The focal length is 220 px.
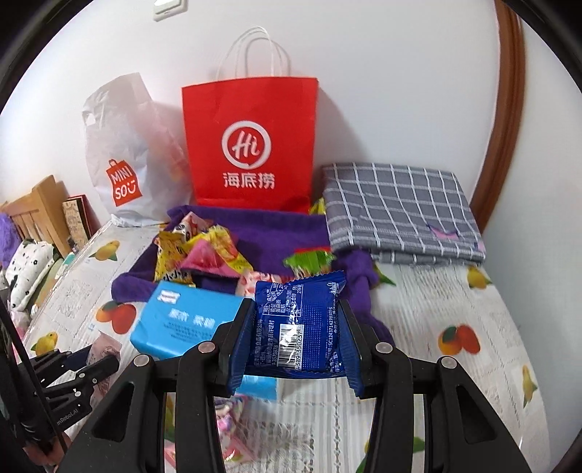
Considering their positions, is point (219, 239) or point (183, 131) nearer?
point (219, 239)

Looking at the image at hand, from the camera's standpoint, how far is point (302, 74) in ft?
1.121

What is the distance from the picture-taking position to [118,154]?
0.954 ft

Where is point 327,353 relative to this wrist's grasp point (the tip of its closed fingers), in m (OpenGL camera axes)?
(0.013, -0.012, 0.034)

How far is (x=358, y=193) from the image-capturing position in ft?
1.352

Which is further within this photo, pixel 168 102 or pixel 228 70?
pixel 168 102

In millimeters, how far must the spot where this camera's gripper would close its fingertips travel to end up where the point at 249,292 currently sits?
153

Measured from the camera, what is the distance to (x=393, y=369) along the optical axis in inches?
2.49

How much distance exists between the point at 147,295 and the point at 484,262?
75.6 centimetres

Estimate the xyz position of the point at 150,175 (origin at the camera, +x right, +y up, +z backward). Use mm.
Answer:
(-272, 136, -338)

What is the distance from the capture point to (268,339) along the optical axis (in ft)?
0.327

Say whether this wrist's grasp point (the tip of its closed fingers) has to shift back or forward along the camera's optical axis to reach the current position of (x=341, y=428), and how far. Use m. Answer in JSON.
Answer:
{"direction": "forward", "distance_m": 0.033}

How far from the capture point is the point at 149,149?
1.024 feet

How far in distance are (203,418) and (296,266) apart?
0.234 m

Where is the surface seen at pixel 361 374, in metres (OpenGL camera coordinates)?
(0.022, -0.043, -0.066)

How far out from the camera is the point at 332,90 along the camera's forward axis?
0.361 metres

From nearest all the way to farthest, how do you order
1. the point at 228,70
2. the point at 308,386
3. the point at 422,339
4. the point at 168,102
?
1. the point at 308,386
2. the point at 422,339
3. the point at 228,70
4. the point at 168,102

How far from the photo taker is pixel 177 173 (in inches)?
15.15

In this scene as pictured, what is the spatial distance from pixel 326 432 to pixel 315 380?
60mm

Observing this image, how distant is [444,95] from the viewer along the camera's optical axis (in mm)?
326

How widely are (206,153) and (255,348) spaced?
35.8 cm

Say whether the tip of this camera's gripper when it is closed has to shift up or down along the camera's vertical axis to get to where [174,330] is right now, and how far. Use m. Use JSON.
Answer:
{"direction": "down", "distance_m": 0.041}

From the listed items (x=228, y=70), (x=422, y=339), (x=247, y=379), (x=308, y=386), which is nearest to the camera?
(x=247, y=379)

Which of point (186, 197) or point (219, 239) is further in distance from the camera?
point (186, 197)

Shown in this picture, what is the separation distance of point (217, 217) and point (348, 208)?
0.241m

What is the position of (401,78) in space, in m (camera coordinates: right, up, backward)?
(0.215, 0.348, -0.322)

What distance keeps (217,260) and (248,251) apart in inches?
3.24
